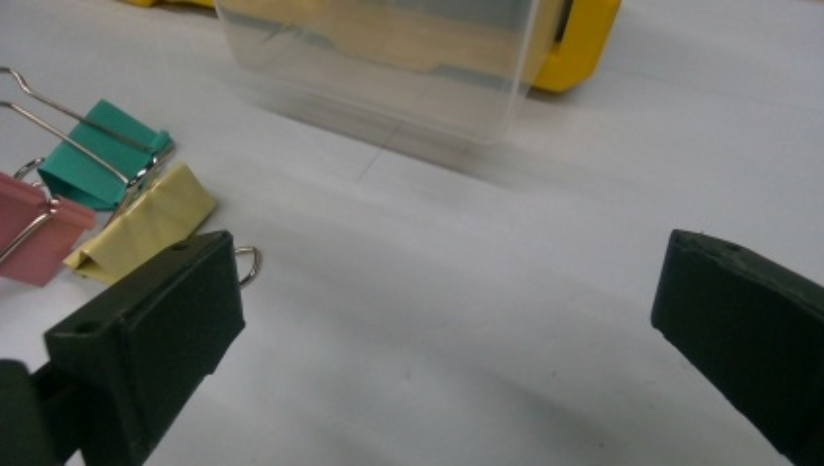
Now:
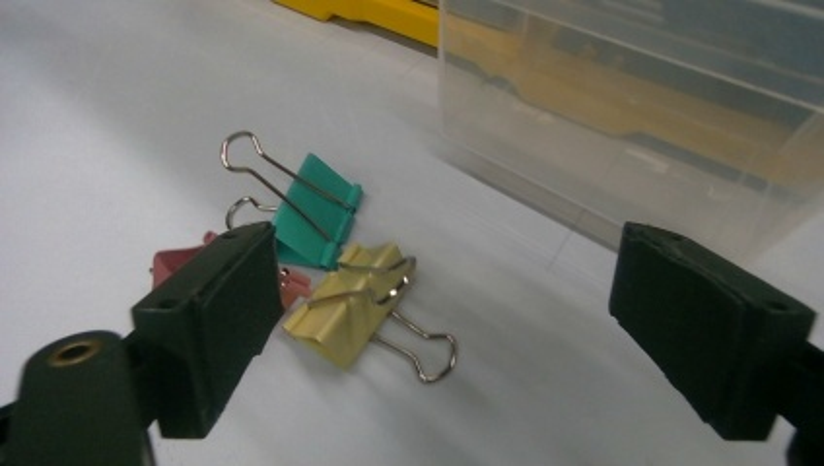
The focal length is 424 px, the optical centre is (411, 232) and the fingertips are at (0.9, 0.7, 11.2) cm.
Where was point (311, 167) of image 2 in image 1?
[103, 113]
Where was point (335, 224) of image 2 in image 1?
[133, 166]
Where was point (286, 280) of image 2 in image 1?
[57, 207]
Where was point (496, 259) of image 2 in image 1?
[306, 179]
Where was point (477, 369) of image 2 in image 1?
[281, 274]
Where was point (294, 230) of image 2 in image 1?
[79, 169]
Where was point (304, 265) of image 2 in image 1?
[95, 203]
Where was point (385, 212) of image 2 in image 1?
[195, 155]
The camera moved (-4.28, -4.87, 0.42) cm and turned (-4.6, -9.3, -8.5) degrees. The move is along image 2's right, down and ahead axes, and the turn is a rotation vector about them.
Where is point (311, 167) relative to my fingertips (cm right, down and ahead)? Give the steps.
Same point in image 1: (103, 113)
Lens distortion: small
With the camera's turn undone = (103, 113) rotated by (4.6, 9.3, 8.5) degrees = (212, 51)
Shift in y = 51 − 167 = -116 px
Pixels from centre = 51 − 232 = -181 px
Depth = (focal length × move down − pixels from centre × move ahead) ÷ shift = (424 × (-4.87) − (-181) × 0.42) ÷ (-116) = (-2064.88 − (-76.02)) ÷ (-116) = -1988.86 ÷ (-116) = 17.1 cm
Right of the camera = (x − centre x) × depth ÷ focal length = (311 − 411) × 17.1 ÷ 424 = -4.0 cm
Down from the camera = (y − centre y) × depth ÷ focal length = (167 − 232) × 17.1 ÷ 424 = -2.6 cm
From the fingertips = (right, down, depth) − fingertips = (-4.0, -2.6, 17.1) − (0.9, 0.7, 11.2) = (-4.9, -3.3, 5.9) cm
Between the fingers? no
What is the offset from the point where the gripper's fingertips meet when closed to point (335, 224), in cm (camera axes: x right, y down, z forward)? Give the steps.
Same point in image 1: (133, 166)
Lens distortion: small
With the camera's turn undone = (133, 166) rotated by (4.6, 9.3, 8.5) degrees = (232, 105)
Shift in y = 105 − 224 = -119 px
Pixels from centre = 105 − 232 = -127 px
Depth = (focal length × move down − pixels from centre × move ahead) ÷ shift = (424 × (-4.87) − (-127) × 0.42) ÷ (-119) = (-2064.88 − (-53.34)) ÷ (-119) = -2011.54 ÷ (-119) = 16.9 cm
Right of the camera = (x − centre x) × depth ÷ focal length = (335 − 411) × 16.9 ÷ 424 = -3.0 cm
Down from the camera = (y − centre y) × depth ÷ focal length = (224 − 232) × 16.9 ÷ 424 = -0.3 cm
From the fingertips = (right, down, depth) − fingertips = (-3.0, -0.3, 16.9) − (0.9, 0.7, 11.2) = (-3.9, -1.0, 5.7) cm
Between the fingers? no
